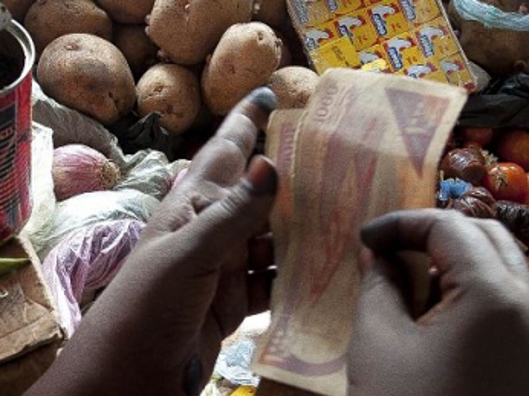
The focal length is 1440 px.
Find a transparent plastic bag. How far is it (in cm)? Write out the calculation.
Position in the image: (90, 214)
Edge pixels: (29, 236), (155, 198)
Size in pixels = sqrt((155 - 29)^2 + (236 - 198)^2) = 132 px
Real size: about 9.2 cm
Depth = focal length * real size / size in pixels = 1440 * 9.2 / 132 = 100.4 cm
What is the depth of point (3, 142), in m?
0.757
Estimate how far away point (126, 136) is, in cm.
118.9
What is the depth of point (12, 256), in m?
0.809
